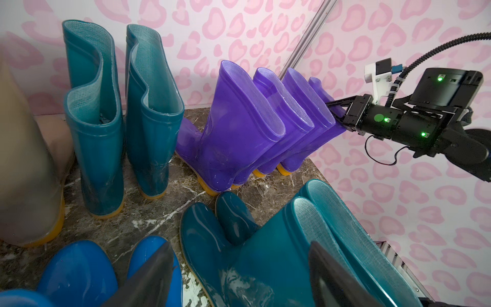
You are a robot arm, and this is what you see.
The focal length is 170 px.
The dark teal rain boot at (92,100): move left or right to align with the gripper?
right

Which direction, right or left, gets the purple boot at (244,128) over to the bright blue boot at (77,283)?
left

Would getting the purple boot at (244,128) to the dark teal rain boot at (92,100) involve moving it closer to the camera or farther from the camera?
closer

